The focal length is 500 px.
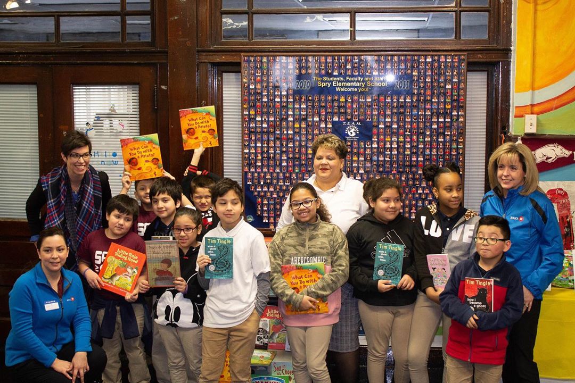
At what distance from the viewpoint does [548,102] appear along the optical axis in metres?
3.88

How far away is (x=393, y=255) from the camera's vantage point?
3.01 meters

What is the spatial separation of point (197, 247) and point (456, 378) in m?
1.74

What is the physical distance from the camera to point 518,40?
12.8ft

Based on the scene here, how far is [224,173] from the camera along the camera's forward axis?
14.3 feet

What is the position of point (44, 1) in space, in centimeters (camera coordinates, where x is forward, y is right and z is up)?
(433, -210, 164)

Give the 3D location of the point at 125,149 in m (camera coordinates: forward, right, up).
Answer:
(3.82, -1.24, 0.32)

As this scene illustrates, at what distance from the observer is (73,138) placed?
3.33m

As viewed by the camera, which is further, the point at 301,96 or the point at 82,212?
the point at 301,96

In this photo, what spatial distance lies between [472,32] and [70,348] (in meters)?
3.74

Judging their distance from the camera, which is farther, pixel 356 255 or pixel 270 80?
pixel 270 80

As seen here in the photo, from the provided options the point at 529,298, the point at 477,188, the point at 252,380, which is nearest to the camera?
the point at 529,298

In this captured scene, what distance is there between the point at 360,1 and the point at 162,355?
3.14 m

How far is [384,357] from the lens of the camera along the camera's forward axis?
10.3 ft

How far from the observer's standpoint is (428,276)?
3.04m

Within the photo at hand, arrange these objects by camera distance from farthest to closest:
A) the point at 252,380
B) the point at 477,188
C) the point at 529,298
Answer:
the point at 477,188, the point at 252,380, the point at 529,298

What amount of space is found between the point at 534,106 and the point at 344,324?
2.27m

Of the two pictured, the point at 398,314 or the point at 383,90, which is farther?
the point at 383,90

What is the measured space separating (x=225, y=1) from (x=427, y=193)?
2.30 m

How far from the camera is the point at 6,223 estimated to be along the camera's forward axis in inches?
176

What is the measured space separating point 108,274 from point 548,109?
3.44 meters

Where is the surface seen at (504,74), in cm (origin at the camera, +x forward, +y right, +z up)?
(399, 173, 94)

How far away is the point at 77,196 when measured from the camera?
3.48 m
